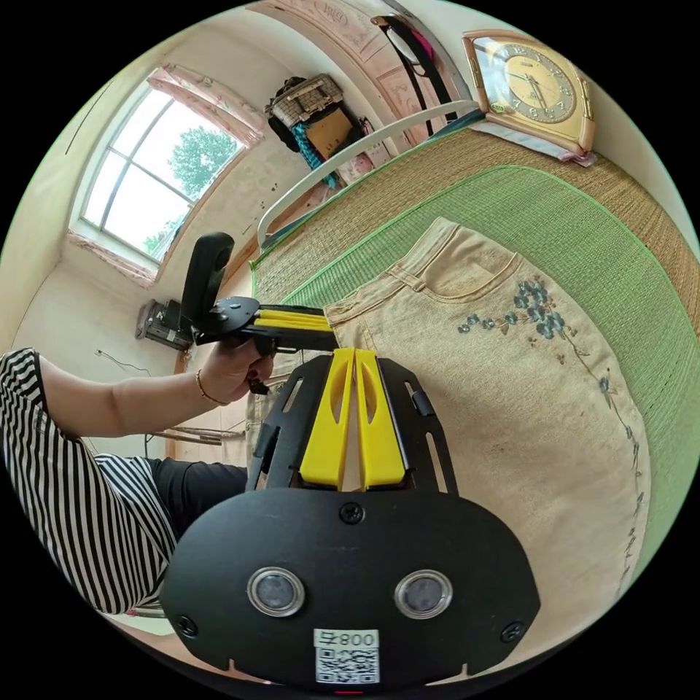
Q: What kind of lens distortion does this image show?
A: Strong circular fisheye distortion
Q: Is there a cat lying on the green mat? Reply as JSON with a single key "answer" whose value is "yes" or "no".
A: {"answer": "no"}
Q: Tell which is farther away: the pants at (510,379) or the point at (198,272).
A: point at (198,272)
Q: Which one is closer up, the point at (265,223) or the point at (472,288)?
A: point at (472,288)
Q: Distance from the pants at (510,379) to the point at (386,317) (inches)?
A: 4
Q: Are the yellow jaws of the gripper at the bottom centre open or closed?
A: Nearly closed
